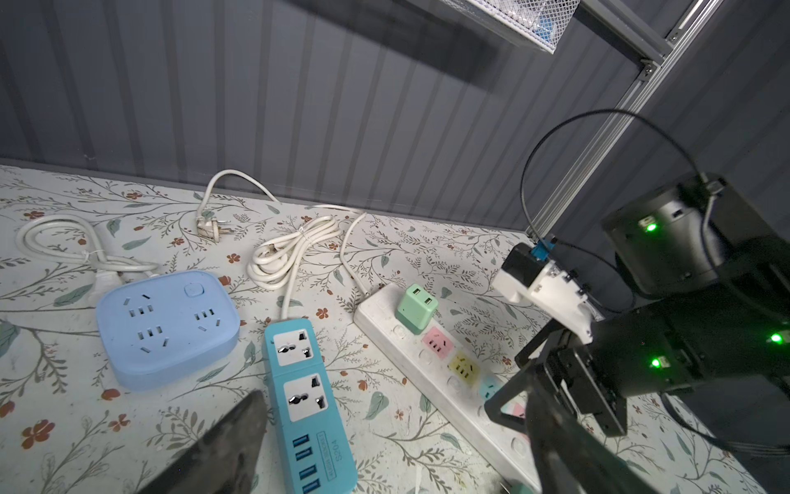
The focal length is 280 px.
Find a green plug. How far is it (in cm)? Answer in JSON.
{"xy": [418, 304], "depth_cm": 33.5}
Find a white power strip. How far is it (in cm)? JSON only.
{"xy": [454, 390], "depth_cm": 31.4}
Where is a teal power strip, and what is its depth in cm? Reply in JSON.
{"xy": [317, 457], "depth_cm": 22.5}
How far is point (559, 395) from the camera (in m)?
0.211
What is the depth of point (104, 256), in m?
0.301
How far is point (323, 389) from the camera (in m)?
0.265
